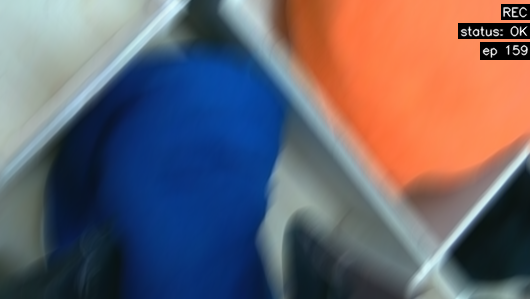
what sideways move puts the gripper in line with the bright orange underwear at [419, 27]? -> right: 2.4 inches
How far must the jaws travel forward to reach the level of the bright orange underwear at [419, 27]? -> approx. 1.3 inches
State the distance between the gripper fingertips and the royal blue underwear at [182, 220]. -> approx. 1.3 inches
